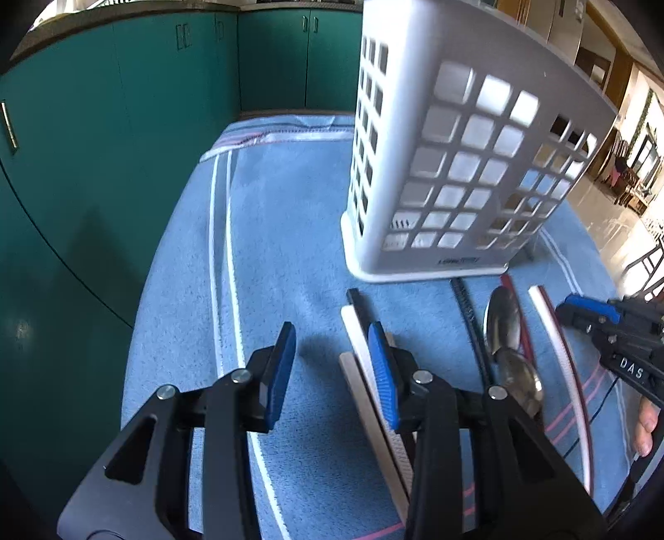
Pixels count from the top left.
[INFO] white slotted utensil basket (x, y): (x=457, y=166)
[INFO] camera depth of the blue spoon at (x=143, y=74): Not in this picture.
